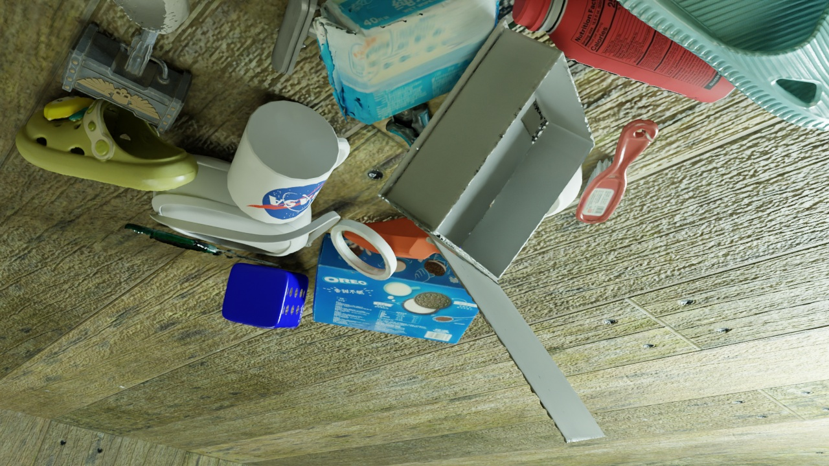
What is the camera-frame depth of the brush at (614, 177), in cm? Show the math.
Edge pixels: (644, 119), (587, 223)
Real size parallel to the image plane ≈ 12.1 cm
Size in pixels = √((644 - 587)² + (223 - 119)²) = 119 px
Focal length ≈ 590 px
Depth = focal length × real size / size in pixels = 590 × 12.1 / 119 = 60.0 cm
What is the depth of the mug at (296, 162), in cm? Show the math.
Edge pixels: (316, 111), (241, 210)
Real size parallel to the image plane ≈ 12.7 cm
Size in pixels = √((316 - 241)² + (210 - 111)²) = 124 px
Depth = focal length × real size / size in pixels = 590 × 12.7 / 124 = 60.4 cm
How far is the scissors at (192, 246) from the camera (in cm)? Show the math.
Edge pixels: (124, 227), (279, 266)
Real size parallel to the image plane ≈ 21.8 cm
Size in pixels = √((279 - 124)² + (266 - 227)²) = 160 px
Depth = focal length × real size / size in pixels = 590 × 21.8 / 160 = 80.4 cm
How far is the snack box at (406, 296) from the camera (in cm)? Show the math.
Edge pixels: (315, 278), (476, 305)
Real size parallel to the image plane ≈ 24.1 cm
Size in pixels = √((476 - 315)² + (305 - 278)²) = 163 px
Depth = focal length × real size / size in pixels = 590 × 24.1 / 163 = 87.2 cm
